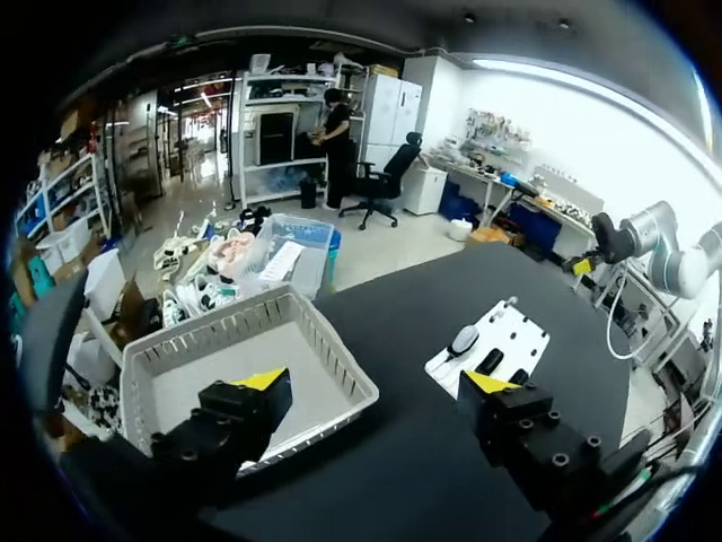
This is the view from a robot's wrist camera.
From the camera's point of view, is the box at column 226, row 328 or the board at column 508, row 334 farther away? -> board
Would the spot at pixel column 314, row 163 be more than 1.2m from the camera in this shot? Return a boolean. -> true
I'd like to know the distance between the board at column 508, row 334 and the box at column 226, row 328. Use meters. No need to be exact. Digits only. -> 0.5
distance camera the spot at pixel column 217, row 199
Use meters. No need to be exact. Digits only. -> 2.9
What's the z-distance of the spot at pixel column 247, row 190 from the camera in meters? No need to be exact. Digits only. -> 2.6
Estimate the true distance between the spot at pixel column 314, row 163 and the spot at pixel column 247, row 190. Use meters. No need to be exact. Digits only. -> 1.0
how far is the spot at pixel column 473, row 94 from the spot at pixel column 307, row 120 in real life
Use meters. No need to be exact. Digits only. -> 2.6
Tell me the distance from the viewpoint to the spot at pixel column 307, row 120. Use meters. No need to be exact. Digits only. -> 2.6
